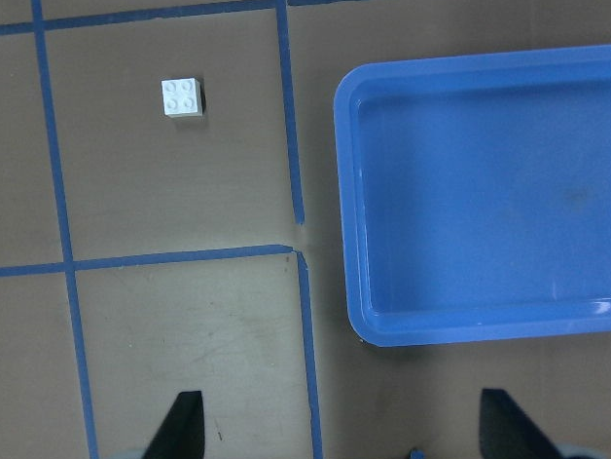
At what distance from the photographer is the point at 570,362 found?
1.515 feet

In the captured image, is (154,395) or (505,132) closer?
(505,132)

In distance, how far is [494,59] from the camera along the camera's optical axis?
40.5cm

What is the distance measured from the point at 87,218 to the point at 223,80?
0.198m

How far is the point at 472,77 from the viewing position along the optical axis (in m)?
0.421

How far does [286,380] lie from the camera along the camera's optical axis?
47.2 cm

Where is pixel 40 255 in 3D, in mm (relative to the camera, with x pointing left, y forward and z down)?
(274, 468, 27)

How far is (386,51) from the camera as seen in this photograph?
1.446 feet

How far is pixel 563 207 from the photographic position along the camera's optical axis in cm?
44.7

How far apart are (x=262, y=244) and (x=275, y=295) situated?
55mm

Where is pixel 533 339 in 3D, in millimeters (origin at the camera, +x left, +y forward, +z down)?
(-234, 461, 113)

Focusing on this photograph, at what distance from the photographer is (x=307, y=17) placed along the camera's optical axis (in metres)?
0.440

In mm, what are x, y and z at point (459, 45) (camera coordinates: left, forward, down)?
(-150, 438, -179)

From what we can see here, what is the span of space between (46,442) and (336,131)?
45.0cm

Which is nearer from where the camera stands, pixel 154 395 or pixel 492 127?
pixel 492 127

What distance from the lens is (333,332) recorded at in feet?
1.531

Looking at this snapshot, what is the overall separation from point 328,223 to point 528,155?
20.8 cm

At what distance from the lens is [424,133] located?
0.444 m

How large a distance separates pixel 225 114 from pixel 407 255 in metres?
0.231

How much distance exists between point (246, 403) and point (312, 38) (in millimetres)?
378
